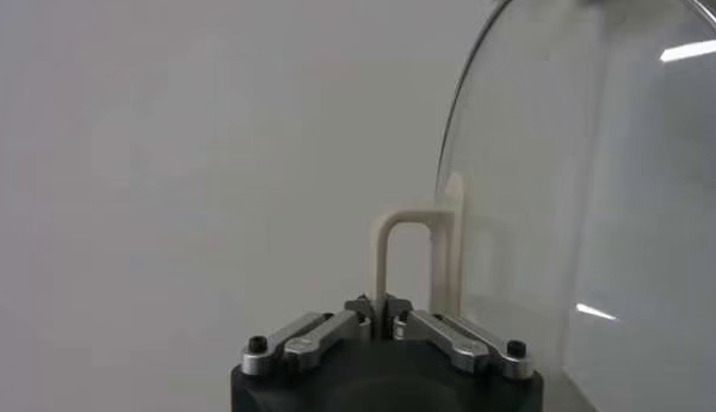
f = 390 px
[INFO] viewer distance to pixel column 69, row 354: 25 inches
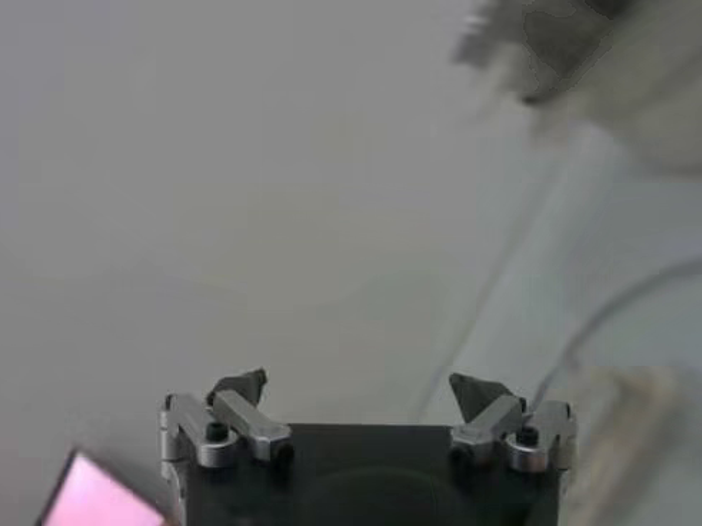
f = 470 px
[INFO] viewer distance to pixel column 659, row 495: 11 inches
